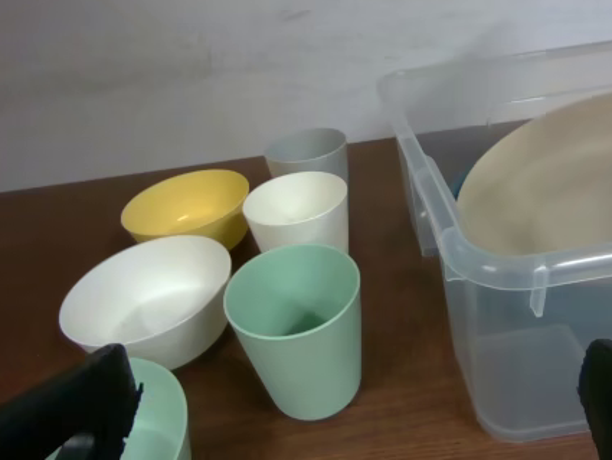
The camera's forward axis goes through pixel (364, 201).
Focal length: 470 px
Find the displacement vector from the gripper fingertips to the green cup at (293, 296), in cm, with components along the camera axes, x forward, y right, z down. -> (19.9, -4.4, 2.6)
